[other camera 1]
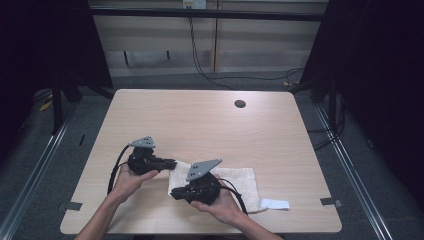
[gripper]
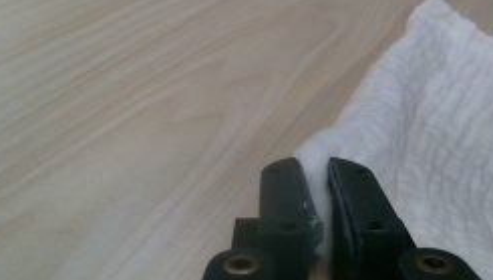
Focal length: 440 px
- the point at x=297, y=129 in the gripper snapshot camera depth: 0.211 m
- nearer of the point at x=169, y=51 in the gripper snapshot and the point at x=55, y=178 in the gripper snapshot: the point at x=55, y=178 in the gripper snapshot
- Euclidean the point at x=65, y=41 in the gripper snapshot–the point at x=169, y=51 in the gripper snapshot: 0.047 m
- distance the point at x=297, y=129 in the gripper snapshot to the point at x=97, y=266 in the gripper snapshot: 0.109 m
